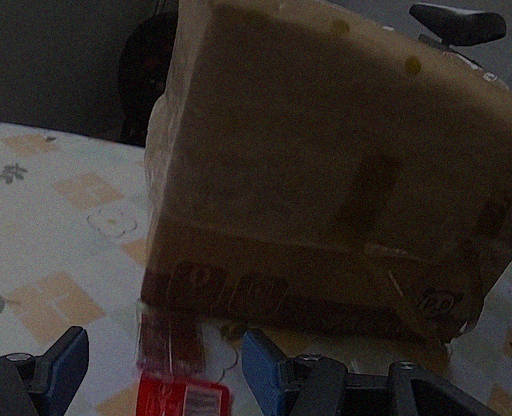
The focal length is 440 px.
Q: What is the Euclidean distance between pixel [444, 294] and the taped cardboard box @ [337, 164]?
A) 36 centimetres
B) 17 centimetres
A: B
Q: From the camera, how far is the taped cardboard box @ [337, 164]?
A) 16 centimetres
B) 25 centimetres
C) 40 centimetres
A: B
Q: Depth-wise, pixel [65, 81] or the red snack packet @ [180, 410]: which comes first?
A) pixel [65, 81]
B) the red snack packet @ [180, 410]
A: B
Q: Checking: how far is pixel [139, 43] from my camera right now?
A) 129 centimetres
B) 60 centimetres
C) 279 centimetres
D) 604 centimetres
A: A
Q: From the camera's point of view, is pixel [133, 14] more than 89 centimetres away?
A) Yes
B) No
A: A
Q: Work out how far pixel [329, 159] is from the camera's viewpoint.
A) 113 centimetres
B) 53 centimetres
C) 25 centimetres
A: C
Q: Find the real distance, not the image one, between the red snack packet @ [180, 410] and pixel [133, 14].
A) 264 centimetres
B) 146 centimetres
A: B
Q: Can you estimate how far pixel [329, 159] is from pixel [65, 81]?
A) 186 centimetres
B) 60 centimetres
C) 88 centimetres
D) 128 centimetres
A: D
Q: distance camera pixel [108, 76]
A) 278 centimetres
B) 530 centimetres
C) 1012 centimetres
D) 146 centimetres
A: D
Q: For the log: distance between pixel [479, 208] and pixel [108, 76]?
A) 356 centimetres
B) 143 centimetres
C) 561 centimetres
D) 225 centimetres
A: B
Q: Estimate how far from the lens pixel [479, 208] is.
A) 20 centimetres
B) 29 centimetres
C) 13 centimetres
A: B
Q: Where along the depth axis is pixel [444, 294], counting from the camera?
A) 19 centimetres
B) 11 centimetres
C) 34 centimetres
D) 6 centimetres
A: C
